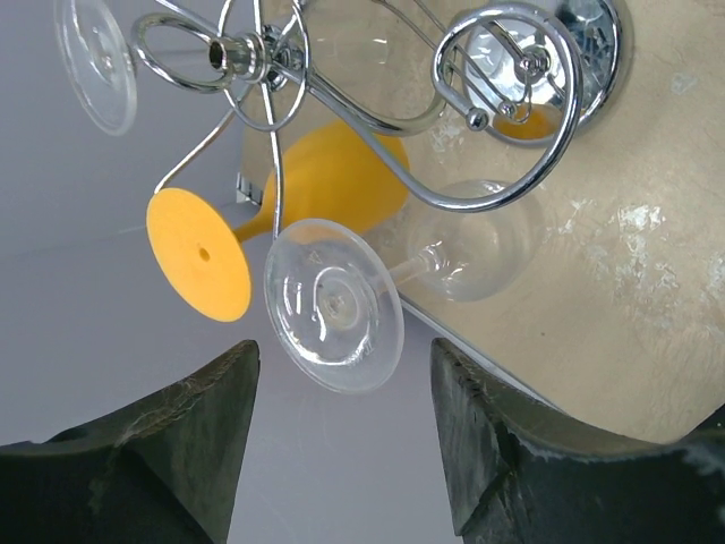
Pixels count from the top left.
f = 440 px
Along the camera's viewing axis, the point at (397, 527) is 41.1 centimetres out.
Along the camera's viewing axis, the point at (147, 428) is 7.7 centimetres out.
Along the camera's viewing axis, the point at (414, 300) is 60.0 centimetres out.
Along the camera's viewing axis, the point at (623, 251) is 41.0 centimetres out.
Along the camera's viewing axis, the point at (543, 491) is 5.9 centimetres out.
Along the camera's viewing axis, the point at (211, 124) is 67.7 centimetres out.
